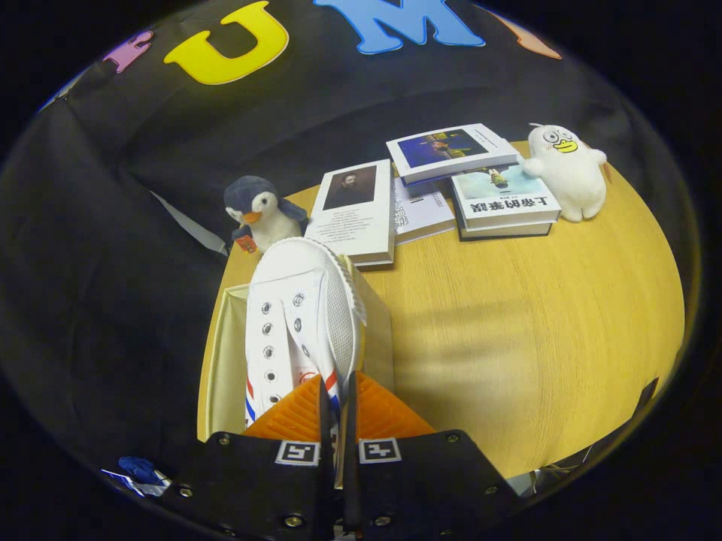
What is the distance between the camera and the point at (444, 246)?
40.6 cm
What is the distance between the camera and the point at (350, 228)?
41.9 cm
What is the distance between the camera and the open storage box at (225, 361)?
26.5 cm
